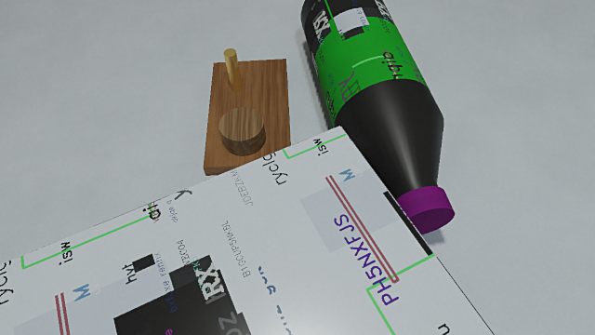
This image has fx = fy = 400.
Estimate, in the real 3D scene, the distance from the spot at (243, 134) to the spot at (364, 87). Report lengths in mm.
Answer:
82 mm
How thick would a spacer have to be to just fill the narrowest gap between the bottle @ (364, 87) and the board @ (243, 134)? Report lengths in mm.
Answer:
21 mm
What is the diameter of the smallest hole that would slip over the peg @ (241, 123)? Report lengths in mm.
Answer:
29 mm
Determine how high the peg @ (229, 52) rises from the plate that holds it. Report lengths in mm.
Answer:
34 mm
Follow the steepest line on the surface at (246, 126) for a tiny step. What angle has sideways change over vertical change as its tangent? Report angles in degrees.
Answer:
90 deg
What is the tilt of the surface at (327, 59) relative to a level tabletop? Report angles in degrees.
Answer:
59 deg
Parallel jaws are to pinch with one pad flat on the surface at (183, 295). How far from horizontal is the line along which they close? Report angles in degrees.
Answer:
90 deg
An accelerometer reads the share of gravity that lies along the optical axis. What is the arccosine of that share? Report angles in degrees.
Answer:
35 deg
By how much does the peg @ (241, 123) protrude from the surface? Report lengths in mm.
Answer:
16 mm
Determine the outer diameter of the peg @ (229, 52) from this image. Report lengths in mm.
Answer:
9 mm
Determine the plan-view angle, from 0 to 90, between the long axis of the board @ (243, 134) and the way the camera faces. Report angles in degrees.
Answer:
1 deg
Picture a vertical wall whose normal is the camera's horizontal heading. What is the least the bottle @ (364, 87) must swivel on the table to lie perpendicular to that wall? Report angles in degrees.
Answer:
8 deg
